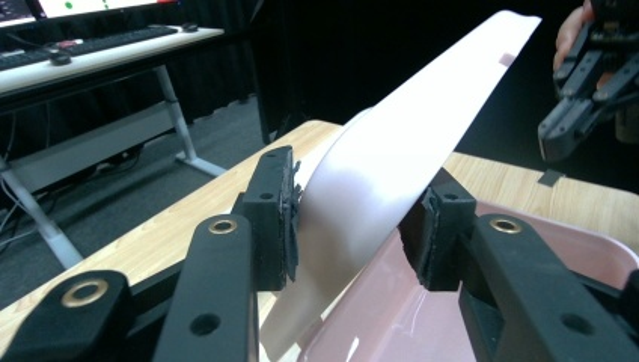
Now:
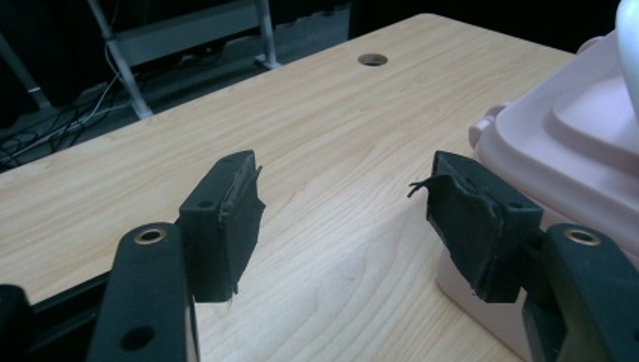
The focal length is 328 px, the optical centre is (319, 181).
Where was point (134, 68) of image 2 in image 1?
[39, 191]
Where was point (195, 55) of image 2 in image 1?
[110, 162]
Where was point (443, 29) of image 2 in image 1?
[328, 135]
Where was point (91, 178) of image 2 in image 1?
out of view
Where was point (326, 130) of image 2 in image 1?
hidden
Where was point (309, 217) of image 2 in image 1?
out of view
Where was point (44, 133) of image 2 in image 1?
out of view
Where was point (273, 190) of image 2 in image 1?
out of view
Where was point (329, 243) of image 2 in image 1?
out of view
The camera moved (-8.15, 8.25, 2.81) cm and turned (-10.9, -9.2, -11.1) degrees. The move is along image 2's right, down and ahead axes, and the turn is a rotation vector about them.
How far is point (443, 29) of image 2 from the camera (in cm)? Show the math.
In image 1: (328, 135)
Lens distortion: small
Corrected for the turn = (328, 135) rotated by (10.9, 9.2, 11.1) degrees = (399, 76)
Shift in y = 76 - 29 = 47 px
Pixels from centre = 76 - 181 = -105 px
Depth = (focal length × move down - pixels from centre × move ahead) / shift = (328 × 8.25 - (-105) × 2.81) / 47 = (2706 - (-295.05)) / 47 = 3001.05 / 47 = 63.9 cm
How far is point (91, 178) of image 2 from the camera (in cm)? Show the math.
In image 1: out of view, so can't triangulate
Depth ≈ 36.0 cm
